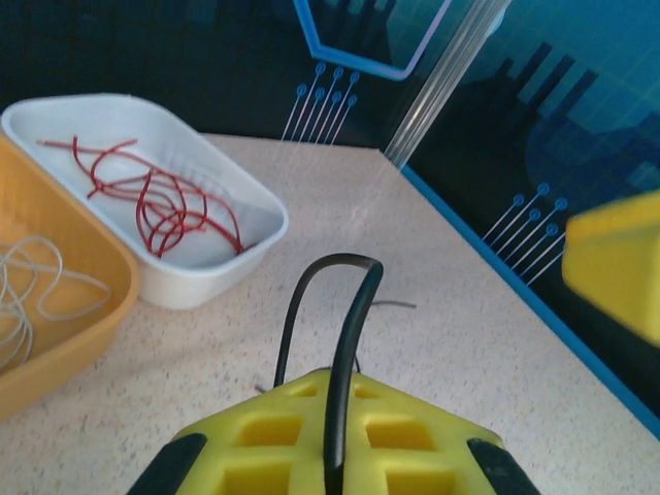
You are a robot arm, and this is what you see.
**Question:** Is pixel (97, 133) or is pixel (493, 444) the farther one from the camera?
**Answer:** pixel (97, 133)

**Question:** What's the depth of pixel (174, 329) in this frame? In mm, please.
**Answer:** 330

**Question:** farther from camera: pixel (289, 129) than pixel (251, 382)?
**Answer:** Yes.

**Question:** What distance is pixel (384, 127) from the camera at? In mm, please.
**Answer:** 783

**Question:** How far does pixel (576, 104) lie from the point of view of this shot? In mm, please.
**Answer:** 597

